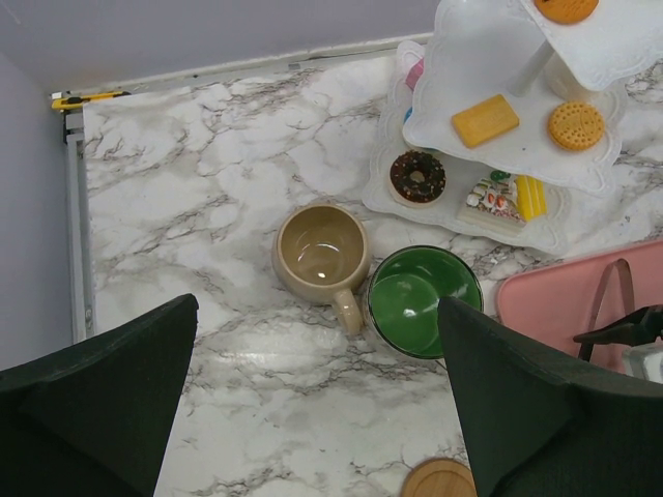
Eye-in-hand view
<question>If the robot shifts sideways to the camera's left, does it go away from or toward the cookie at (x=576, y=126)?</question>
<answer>away from</answer>
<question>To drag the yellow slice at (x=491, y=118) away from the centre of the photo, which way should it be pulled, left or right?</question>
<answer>right</answer>
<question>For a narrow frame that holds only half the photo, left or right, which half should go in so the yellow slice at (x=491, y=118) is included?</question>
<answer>right</answer>
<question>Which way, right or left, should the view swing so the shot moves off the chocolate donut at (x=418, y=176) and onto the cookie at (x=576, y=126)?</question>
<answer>right</answer>
